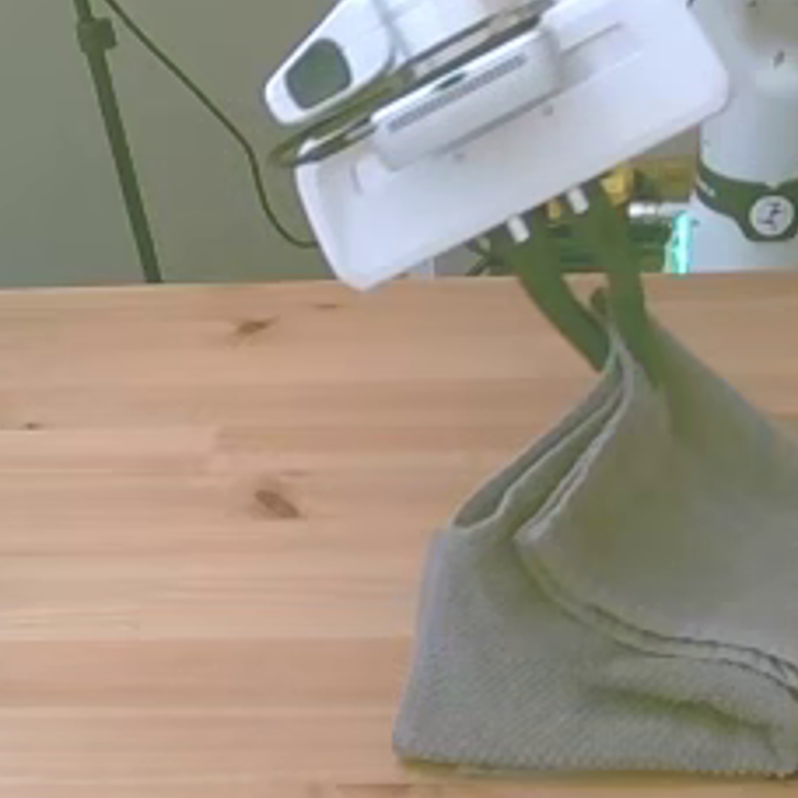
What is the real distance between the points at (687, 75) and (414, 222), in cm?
13.9
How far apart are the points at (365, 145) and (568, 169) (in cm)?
9.3
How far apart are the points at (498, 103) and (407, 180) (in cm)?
5.4
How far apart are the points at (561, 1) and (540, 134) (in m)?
0.057
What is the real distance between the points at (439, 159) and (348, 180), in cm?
4.4
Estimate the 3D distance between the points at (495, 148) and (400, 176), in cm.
4.5
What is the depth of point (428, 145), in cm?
62.4
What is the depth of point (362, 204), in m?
0.633
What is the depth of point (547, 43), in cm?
60.3
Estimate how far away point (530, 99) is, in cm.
61.0
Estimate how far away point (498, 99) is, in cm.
61.4
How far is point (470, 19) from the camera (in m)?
0.582
